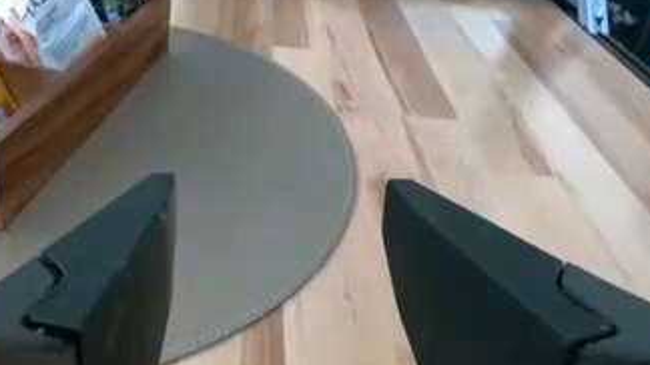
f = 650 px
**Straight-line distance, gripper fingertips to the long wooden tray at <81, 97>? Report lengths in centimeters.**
29.1 cm

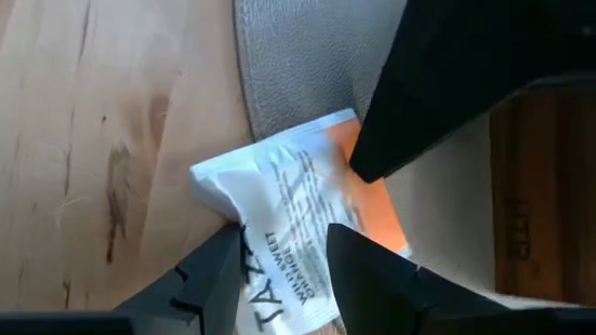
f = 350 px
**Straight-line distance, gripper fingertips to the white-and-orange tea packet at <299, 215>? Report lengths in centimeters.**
0.8 cm

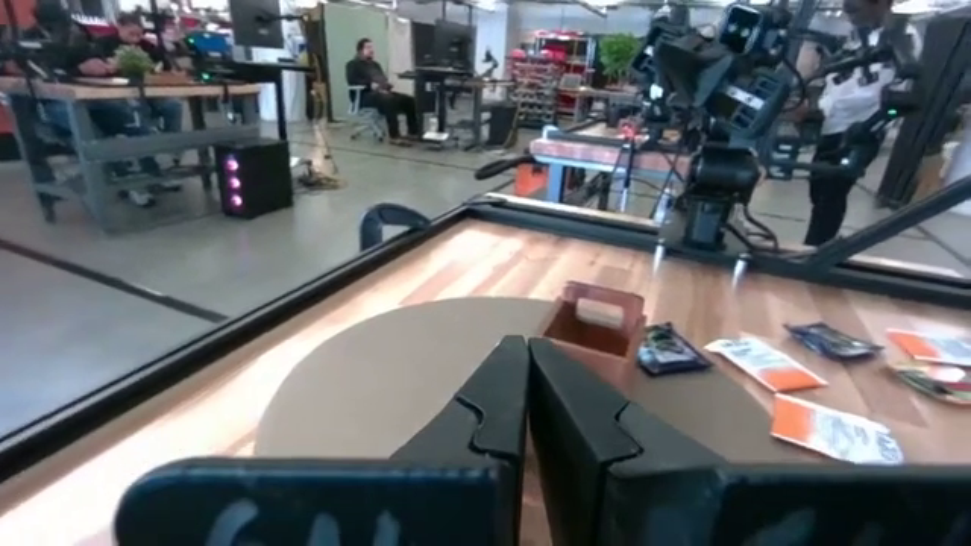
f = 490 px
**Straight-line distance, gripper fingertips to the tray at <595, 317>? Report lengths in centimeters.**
35.3 cm

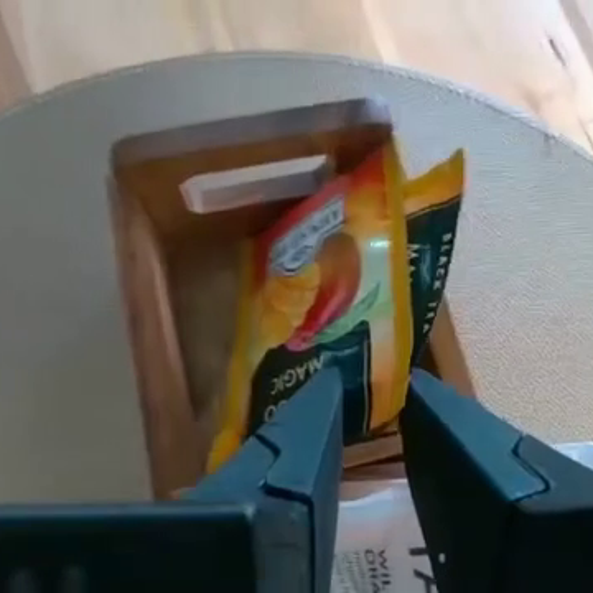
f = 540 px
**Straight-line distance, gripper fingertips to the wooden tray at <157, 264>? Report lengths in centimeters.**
6.7 cm

